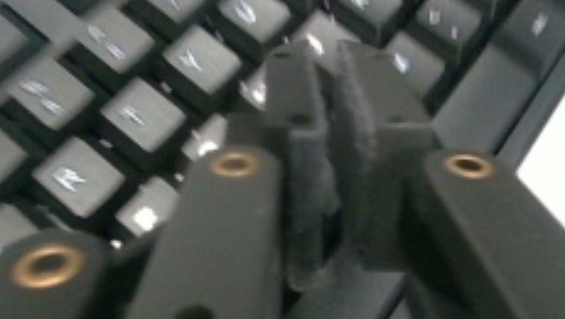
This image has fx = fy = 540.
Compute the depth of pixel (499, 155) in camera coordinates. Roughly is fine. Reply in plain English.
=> Depth: 128 mm.
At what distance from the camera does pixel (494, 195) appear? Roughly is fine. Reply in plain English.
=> About 68 mm from the camera.
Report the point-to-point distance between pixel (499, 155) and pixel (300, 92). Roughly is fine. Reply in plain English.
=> About 65 mm.
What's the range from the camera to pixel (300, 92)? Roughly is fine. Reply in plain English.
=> Depth: 87 mm.
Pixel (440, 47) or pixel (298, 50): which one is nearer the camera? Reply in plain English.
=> The closer one is pixel (298, 50).
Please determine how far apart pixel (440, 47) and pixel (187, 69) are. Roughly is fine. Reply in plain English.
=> It comes to 63 mm.
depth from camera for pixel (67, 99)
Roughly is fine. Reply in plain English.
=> The depth is 116 mm.
